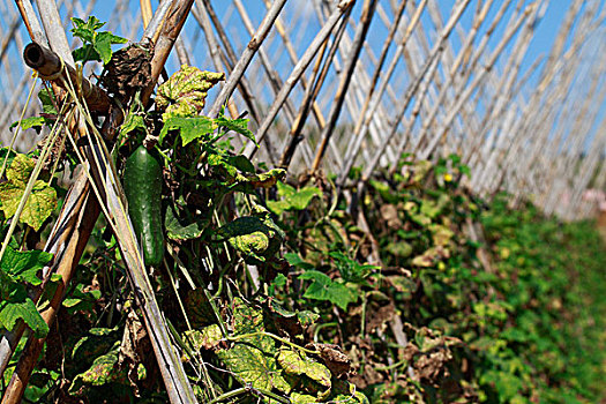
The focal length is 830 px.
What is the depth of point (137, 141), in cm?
119.1
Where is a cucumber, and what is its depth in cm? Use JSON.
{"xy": [146, 202], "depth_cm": 117.4}
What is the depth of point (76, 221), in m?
1.166
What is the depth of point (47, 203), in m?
1.166
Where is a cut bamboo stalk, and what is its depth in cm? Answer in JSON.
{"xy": [62, 69], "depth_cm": 107.9}
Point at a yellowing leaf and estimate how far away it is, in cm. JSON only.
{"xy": [186, 91], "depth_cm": 120.5}
